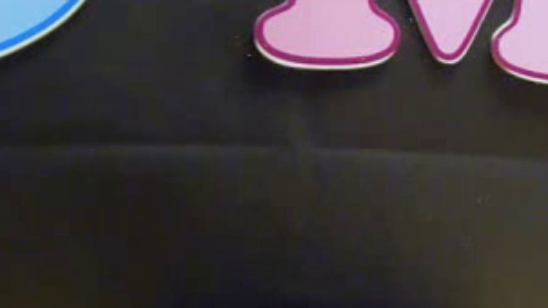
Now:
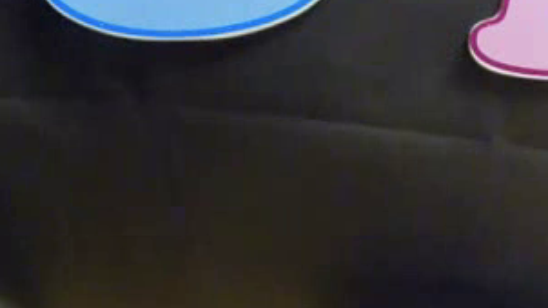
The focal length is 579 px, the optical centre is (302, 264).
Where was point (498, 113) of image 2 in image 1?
[299, 113]
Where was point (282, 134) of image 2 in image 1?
[56, 164]
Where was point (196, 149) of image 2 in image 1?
out of view
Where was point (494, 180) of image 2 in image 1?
[303, 188]
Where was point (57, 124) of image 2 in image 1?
out of view
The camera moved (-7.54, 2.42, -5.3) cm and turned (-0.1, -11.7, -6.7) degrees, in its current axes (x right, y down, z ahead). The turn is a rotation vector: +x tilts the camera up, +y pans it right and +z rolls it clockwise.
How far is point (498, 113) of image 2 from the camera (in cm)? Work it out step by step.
In image 1: (299, 113)
Lens distortion: too large to triangulate
Depth ≈ 49.9 cm
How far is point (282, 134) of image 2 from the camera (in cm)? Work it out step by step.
In image 1: (56, 164)
Lens distortion: too large to triangulate
Depth ≈ 51.3 cm
